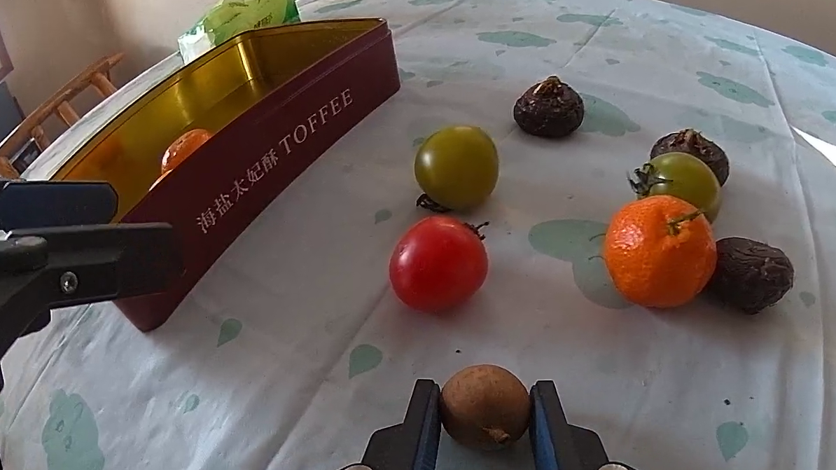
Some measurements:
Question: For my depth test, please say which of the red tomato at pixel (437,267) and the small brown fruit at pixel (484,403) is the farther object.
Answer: the red tomato

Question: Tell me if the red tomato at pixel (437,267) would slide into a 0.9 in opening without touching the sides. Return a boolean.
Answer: false

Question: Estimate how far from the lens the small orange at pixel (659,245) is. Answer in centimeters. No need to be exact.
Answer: 13 cm

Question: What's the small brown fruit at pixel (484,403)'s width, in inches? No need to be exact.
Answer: 1 in

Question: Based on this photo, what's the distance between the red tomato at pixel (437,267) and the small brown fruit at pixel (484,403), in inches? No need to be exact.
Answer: 2 in

